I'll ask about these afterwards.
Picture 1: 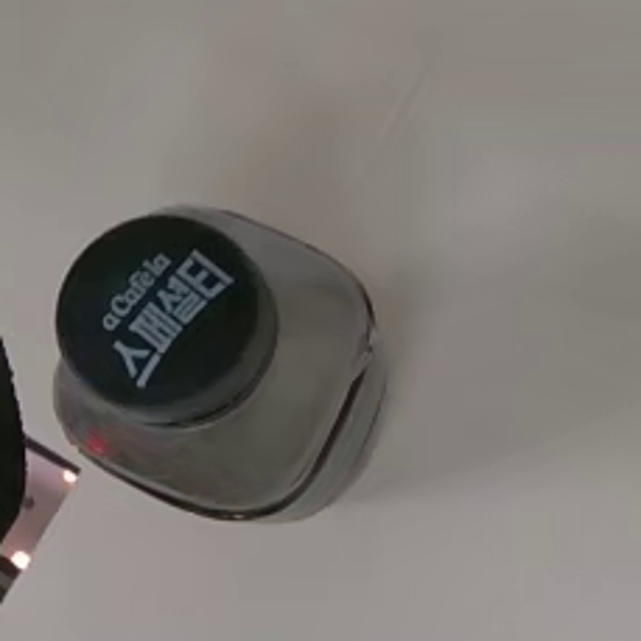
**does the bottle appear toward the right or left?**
left

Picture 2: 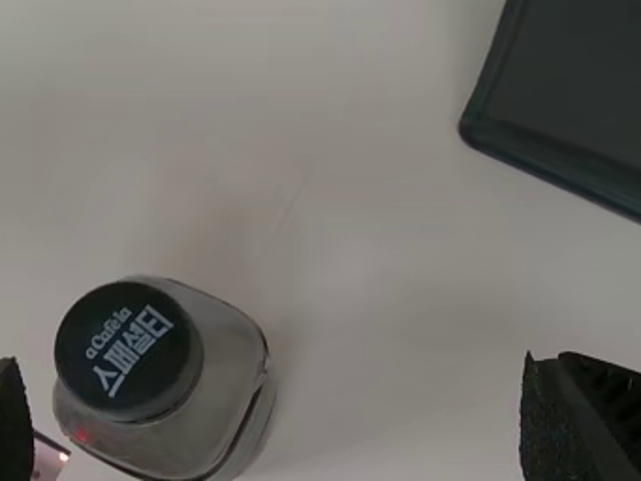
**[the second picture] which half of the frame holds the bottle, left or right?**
left

